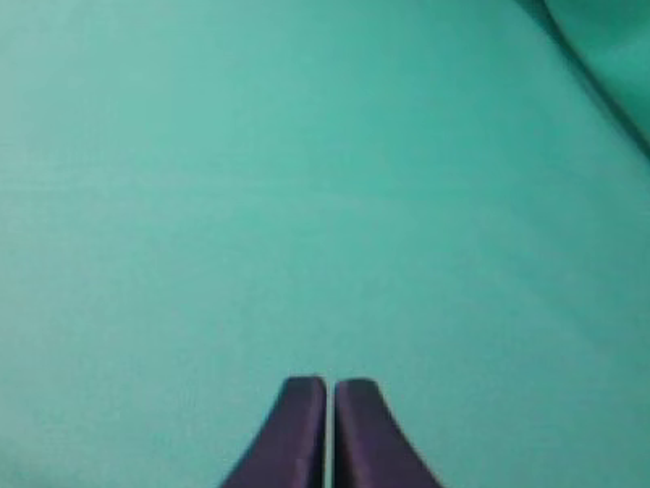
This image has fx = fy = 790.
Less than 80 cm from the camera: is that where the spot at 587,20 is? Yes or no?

Yes

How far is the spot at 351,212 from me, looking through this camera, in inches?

14.7 in

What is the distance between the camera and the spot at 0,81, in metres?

0.453 m

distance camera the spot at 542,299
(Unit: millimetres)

335 mm

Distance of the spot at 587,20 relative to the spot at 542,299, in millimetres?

222 mm

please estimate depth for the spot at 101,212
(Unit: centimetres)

36.7 cm

